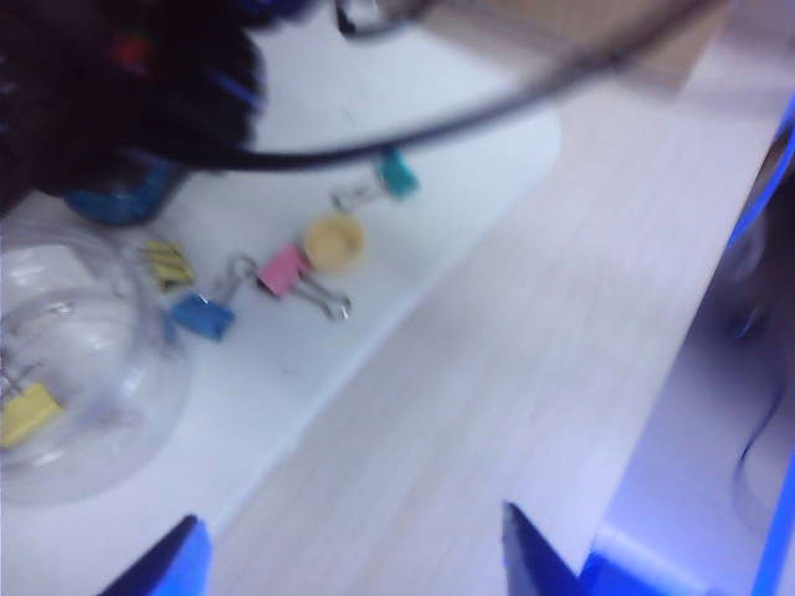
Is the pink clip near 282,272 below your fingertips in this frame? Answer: No
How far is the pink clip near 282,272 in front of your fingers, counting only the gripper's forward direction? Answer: 19.7 centimetres
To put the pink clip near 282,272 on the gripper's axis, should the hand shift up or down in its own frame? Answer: Down
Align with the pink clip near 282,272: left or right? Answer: Left
